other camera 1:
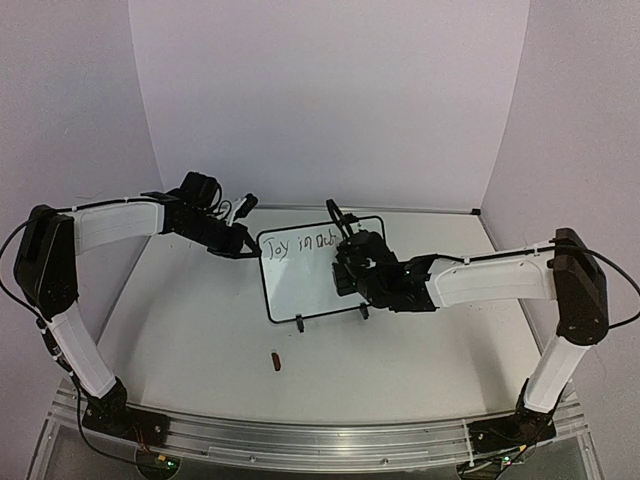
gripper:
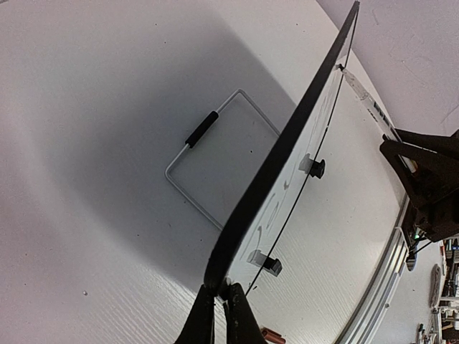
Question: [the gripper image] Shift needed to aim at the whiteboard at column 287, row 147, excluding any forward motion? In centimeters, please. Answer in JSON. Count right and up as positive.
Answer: {"right_cm": 1.9, "up_cm": 6.1}

